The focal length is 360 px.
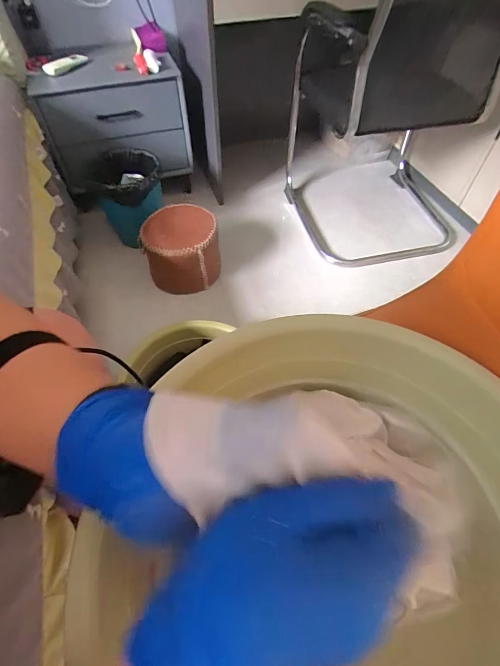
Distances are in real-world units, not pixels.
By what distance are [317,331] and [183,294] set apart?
0.841 meters

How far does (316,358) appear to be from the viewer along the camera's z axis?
1.406 feet

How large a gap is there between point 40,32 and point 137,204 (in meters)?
0.546

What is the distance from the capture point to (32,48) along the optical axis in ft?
3.535

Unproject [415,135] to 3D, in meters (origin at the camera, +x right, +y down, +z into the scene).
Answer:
(0.682, -0.814, 1.478)

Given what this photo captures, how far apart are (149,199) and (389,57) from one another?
0.752 m

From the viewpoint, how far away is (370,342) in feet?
1.343

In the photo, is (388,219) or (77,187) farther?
(388,219)

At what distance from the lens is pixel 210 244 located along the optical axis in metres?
1.096

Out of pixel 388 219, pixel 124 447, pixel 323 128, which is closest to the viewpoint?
pixel 124 447

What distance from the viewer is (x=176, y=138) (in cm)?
117.7

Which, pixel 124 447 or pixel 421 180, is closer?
pixel 124 447

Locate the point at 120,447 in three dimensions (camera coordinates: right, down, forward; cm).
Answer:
(-6.9, 6.2, 19.3)

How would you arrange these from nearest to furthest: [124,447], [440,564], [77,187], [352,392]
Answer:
[124,447], [440,564], [352,392], [77,187]

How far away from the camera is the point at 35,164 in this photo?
3.210 feet

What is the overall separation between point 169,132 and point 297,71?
450 mm

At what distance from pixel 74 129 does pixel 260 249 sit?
0.685 m

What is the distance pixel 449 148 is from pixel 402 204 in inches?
9.54

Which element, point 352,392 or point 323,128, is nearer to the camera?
point 352,392

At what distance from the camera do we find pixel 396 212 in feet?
4.721

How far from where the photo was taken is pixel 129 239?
1.232m

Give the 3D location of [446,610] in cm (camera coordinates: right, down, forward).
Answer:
(17.1, 24.2, 31.3)

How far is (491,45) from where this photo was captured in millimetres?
1035
